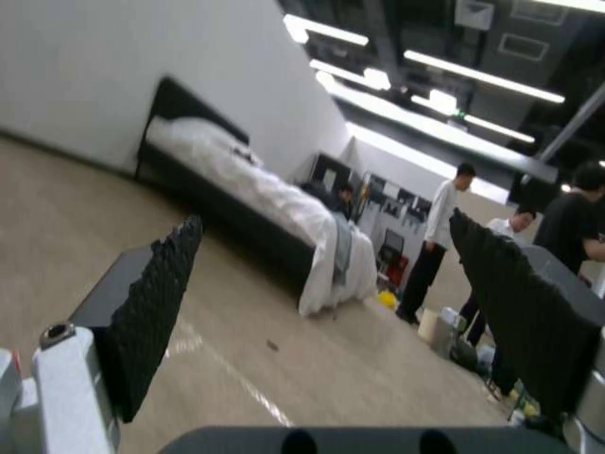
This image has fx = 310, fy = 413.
### Quick one: depth of pixel <387, 414>? Round it.
1.4 metres

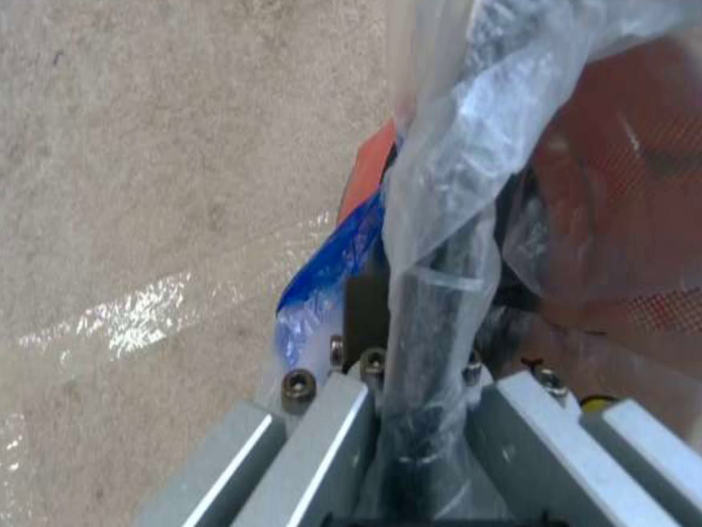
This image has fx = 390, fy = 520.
### Quick one: depth of pixel <125, 234>? Round it.
0.4 metres

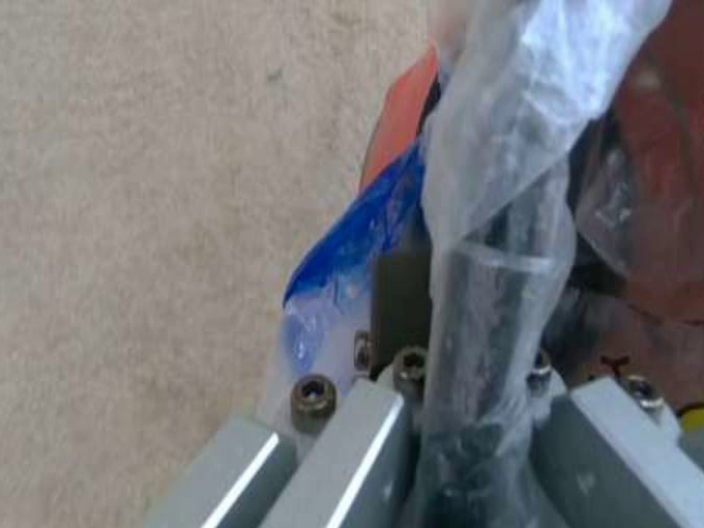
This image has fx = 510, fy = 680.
### Quick one: depth of pixel <158, 64>? Round it.
0.4 metres

